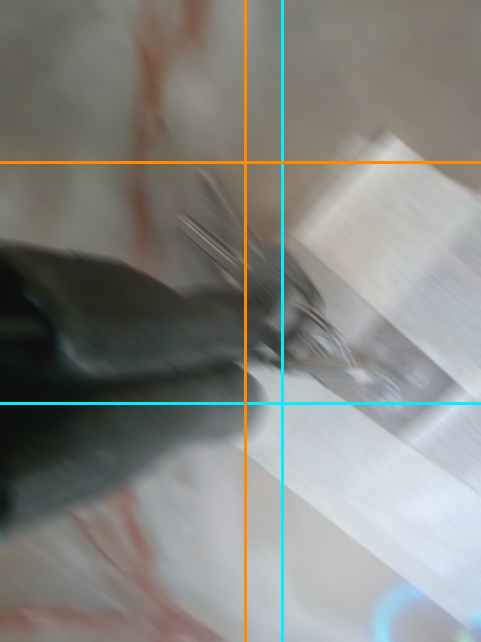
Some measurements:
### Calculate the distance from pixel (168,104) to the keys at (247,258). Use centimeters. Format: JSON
{"answer_cm": 5.1}

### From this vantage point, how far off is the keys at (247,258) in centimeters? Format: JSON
{"answer_cm": 12.7}

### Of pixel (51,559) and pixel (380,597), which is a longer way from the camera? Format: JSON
{"answer": "pixel (51,559)"}

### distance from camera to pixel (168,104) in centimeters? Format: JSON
{"answer_cm": 13.2}

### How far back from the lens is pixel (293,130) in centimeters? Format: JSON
{"answer_cm": 11.8}

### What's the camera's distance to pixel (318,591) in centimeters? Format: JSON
{"answer_cm": 13.9}

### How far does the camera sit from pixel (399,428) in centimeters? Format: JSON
{"answer_cm": 12.0}

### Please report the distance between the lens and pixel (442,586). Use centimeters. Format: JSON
{"answer_cm": 12.2}

